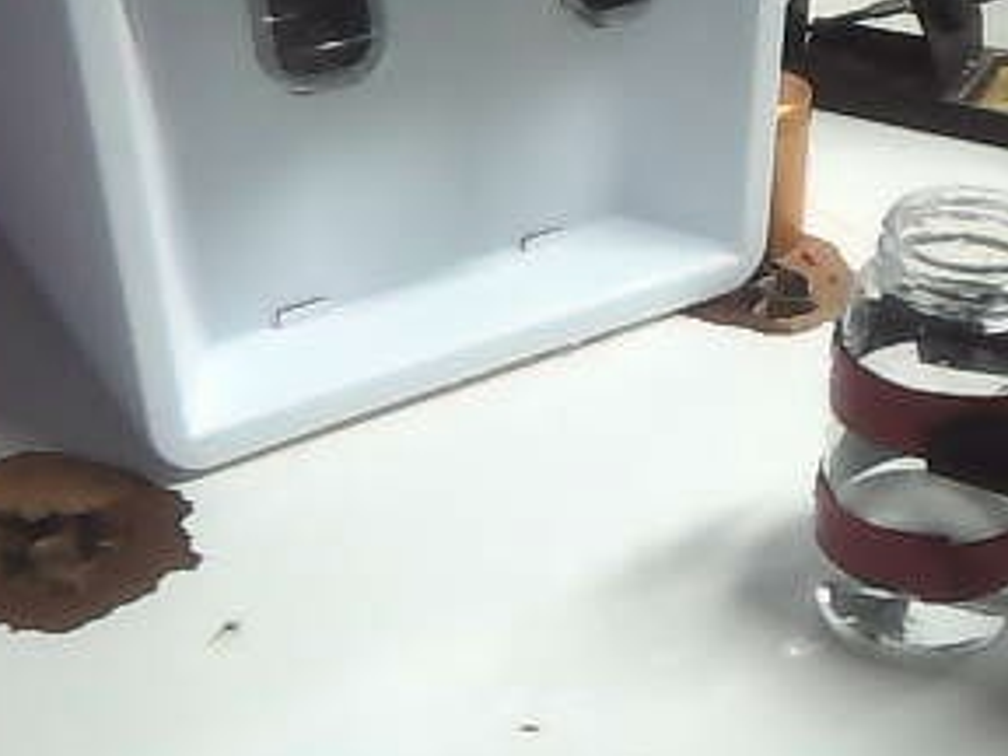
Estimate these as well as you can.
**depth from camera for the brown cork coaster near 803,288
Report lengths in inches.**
25.1 inches

